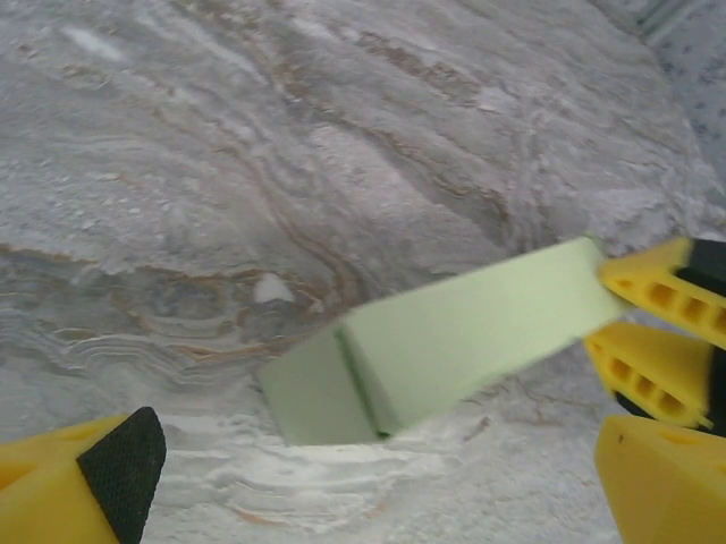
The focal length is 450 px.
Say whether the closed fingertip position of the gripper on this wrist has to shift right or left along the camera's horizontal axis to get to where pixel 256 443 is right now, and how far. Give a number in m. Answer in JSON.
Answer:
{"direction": "left", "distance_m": 0.055}

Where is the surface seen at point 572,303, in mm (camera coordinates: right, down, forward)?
(87, 13, 189)

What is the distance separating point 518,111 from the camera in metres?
0.420

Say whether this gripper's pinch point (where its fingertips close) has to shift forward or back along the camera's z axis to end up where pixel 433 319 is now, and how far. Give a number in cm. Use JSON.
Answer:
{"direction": "forward", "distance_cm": 6.1}

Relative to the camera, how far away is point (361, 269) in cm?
27.8

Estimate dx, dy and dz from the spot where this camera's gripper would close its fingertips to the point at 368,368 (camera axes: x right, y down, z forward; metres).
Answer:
(-0.001, -0.005, 0.044)

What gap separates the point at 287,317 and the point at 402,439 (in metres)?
0.093

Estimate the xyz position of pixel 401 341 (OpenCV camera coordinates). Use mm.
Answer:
(11, 22, 145)

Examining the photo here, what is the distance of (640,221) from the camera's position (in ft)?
1.439

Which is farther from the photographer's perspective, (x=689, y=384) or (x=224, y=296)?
(x=224, y=296)

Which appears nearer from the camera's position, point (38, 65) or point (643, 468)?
point (643, 468)

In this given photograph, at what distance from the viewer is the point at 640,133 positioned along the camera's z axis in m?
0.512

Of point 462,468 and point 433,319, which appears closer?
point 433,319

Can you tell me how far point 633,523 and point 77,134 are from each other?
282mm

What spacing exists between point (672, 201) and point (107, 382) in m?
0.547

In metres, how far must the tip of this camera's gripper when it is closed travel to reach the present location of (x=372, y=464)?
0.157

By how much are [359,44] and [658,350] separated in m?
0.305

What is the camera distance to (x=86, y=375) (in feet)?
0.642

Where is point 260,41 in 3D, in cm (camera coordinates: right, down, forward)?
(-7.7, -16.5, 31.5)

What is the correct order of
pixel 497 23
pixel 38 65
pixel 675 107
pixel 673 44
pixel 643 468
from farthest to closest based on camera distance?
pixel 673 44 → pixel 675 107 → pixel 497 23 → pixel 38 65 → pixel 643 468

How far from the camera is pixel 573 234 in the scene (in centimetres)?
38.4

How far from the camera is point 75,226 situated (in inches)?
8.54

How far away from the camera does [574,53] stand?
1.698ft

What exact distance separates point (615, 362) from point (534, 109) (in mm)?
302

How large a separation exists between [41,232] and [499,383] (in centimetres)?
27.1

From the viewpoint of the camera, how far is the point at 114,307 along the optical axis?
211 mm

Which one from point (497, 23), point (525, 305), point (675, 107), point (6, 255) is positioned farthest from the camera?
point (675, 107)
